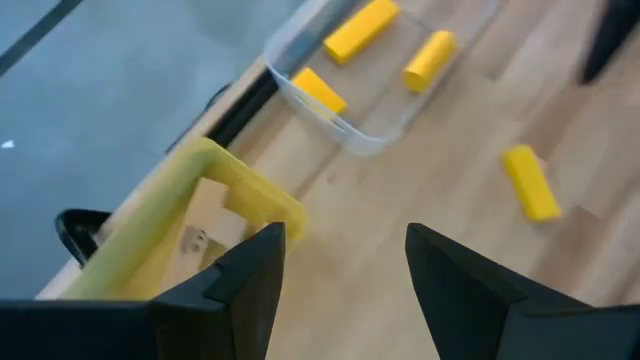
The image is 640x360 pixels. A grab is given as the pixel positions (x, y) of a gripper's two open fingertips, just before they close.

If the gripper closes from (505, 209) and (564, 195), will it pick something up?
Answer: Yes

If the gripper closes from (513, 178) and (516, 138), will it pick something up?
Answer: No

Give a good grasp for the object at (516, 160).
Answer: [[503, 147], [546, 225]]

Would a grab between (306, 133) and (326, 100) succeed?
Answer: Yes

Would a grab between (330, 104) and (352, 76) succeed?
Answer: No

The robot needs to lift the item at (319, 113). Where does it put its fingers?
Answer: [[316, 132], [331, 106]]

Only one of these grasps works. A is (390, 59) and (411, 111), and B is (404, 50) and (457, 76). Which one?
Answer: B

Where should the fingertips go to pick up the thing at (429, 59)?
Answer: [[408, 53], [448, 79]]

